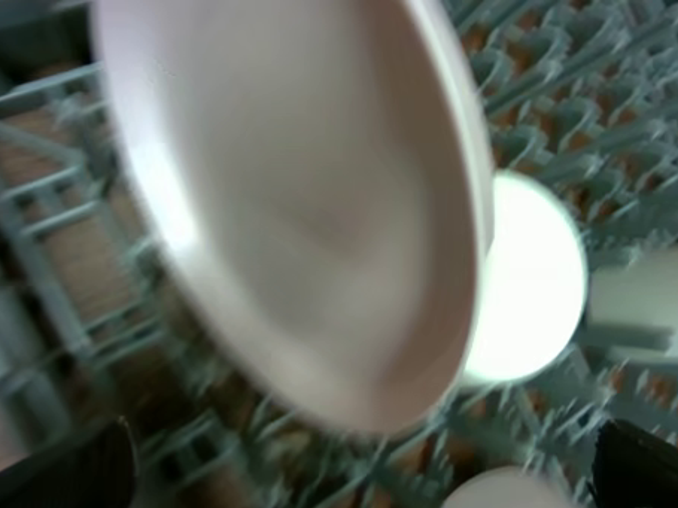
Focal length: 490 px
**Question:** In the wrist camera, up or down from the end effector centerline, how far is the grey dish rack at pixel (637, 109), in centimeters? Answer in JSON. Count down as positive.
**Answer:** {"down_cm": -2.9}

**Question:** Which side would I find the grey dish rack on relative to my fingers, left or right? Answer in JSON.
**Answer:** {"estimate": "right"}

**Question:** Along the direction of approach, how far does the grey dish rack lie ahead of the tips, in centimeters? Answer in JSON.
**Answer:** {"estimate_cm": 30.3}

